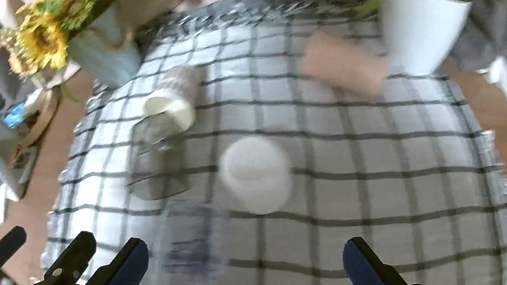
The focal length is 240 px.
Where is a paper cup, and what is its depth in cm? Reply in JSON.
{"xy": [173, 101], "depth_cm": 27.6}
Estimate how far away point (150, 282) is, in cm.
24.4
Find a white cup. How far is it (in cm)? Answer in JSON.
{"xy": [257, 172], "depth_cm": 20.7}
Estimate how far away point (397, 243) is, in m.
0.204
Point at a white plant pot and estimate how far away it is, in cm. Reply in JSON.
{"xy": [418, 26], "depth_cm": 21.2}
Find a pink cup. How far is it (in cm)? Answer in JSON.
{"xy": [343, 68], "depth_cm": 25.7}
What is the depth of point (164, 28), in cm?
43.5
